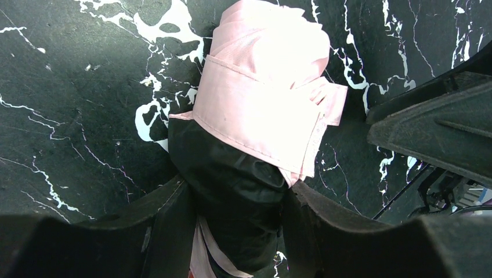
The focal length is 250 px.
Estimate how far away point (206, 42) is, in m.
0.136
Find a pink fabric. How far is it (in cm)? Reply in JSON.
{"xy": [267, 107], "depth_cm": 10.1}
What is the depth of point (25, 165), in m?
0.115
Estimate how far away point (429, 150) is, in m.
0.143
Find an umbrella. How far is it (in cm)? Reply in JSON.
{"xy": [245, 141], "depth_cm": 10.2}
